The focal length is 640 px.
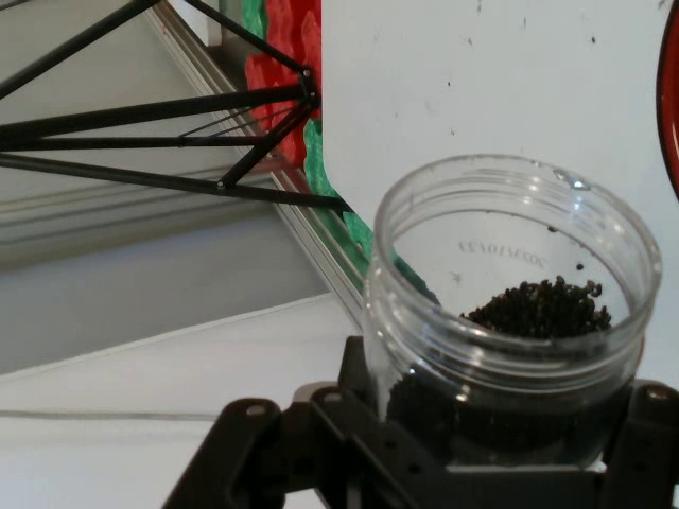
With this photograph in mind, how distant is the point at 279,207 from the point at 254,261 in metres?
0.14

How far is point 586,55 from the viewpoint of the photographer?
1.184ft

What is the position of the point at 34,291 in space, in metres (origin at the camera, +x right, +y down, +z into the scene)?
(-0.446, 0.053, 0.946)

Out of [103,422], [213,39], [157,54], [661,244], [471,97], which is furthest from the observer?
[157,54]

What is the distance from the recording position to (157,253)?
1.03 metres

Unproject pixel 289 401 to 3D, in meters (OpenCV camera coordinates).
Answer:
(-0.061, 0.176, 0.773)

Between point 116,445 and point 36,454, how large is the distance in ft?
0.28

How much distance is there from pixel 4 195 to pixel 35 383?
1.312ft

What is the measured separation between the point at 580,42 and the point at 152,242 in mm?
826

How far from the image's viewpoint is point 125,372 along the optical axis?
2.665 ft

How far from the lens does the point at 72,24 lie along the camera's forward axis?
2.10 metres

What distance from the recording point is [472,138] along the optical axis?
48.1 cm

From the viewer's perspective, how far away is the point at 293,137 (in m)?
1.06

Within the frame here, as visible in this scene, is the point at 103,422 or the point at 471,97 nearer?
the point at 471,97

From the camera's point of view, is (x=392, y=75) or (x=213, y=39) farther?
(x=213, y=39)

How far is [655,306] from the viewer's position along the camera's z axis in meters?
0.35

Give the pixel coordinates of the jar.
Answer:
[509, 318]

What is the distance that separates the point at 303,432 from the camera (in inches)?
5.45
